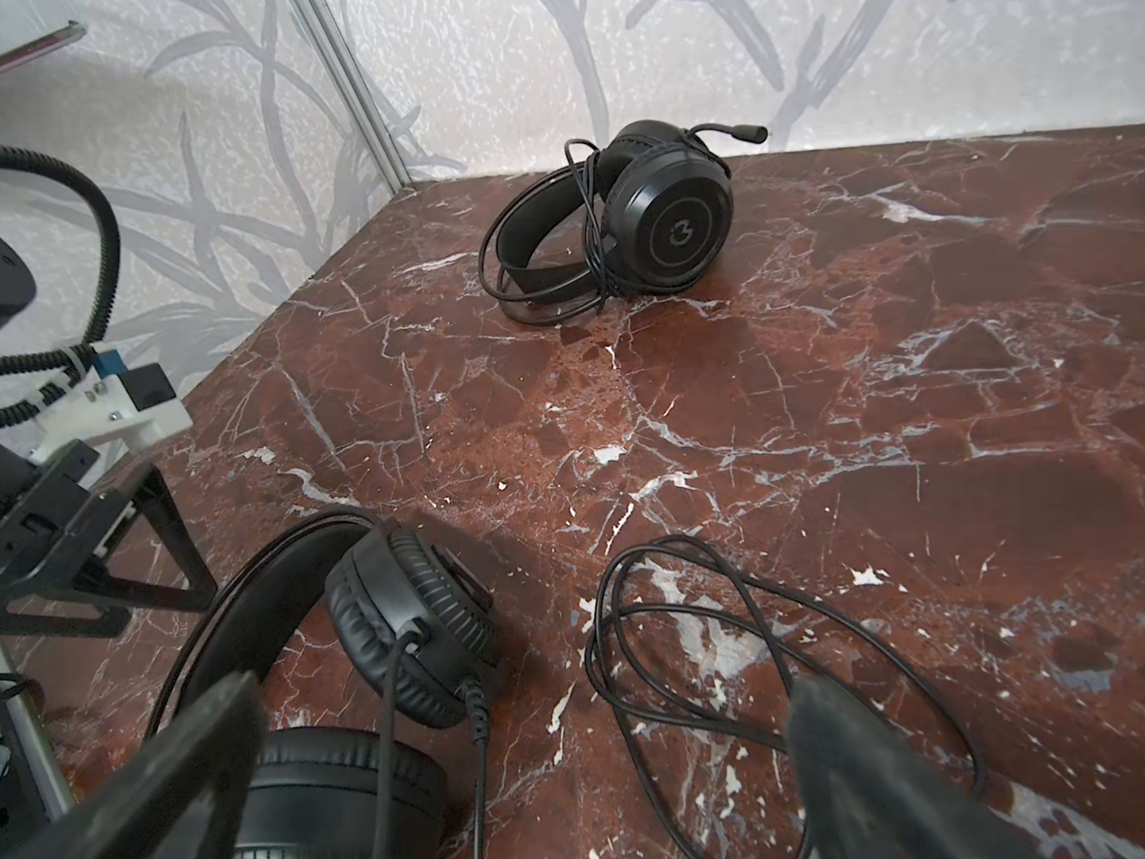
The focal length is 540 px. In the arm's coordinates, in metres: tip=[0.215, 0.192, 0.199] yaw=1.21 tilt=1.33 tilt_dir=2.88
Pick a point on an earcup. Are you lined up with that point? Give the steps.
Earcup: at (306, 822)
Spot straight below the gripper: below the image
Gap right in the image ≈ -0.118 m
Gap up in the image ≈ 0.012 m
Image right, in the arm's axes = (cos(yaw), sin(yaw)) = (cos(1.21), sin(1.21)) = (0.353, 0.936)
Image up, in the arm's axes = (-sin(yaw), cos(yaw)) = (-0.936, 0.353)
Move = gap right · image right + gap up · image up = -0.118 · (0.353, 0.936) + 0.012 · (-0.936, 0.353) = (-0.053, -0.106) m
New position = tip + move = (0.215, 0.192) + (-0.053, -0.106) = (0.162, 0.086) m
Length of the move = √((-0.053)² + (-0.106)²) = 0.119 m
Lined up (within 0.02 m)? 0.119 ≥ 0.02, so no
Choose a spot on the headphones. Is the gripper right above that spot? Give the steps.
Headphones: at (656, 235)
Spot straight below the gripper: below the image
Gap right in the image ≈ 0.070 m
Gap up in the image ≈ 0.343 m
Image right, in the arm's axes = (cos(yaw), sin(yaw)) = (cos(1.21), sin(1.21)) = (0.353, 0.936)
Image up, in the arm's axes = (-sin(yaw), cos(yaw)) = (-0.936, 0.353)
Move = gap right · image right + gap up · image up = 0.070 · (0.353, 0.936) + 0.343 · (-0.936, 0.353) = (-0.296, 0.187) m
New position = tip + move = (0.215, 0.192) + (-0.296, 0.187) = (-0.081, 0.379) m
Length of the move = √((-0.296)² + 0.187²) = 0.350 m
Lined up (within 0.02 m)? 0.350 ≥ 0.02, so no
